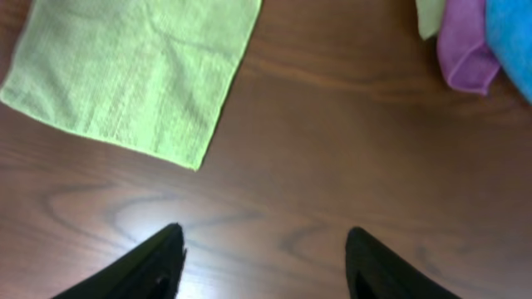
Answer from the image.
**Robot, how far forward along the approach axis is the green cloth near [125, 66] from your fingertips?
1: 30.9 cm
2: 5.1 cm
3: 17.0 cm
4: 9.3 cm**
1

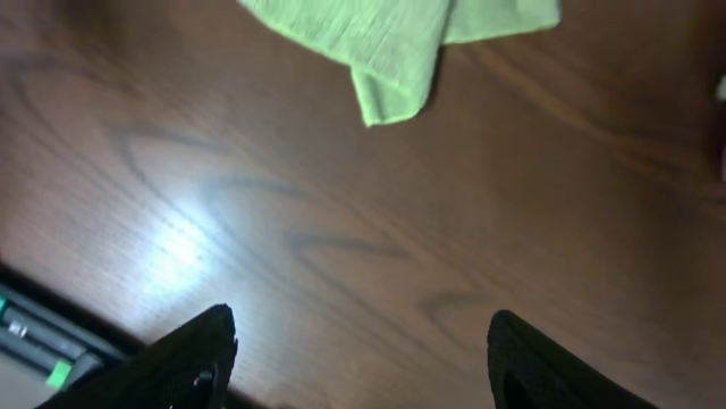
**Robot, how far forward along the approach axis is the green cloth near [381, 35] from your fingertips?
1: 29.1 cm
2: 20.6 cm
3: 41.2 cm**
1

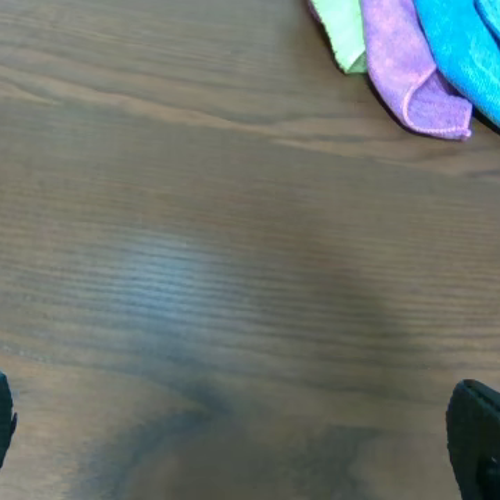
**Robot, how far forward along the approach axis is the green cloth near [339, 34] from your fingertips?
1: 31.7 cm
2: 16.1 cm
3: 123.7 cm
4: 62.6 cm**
1

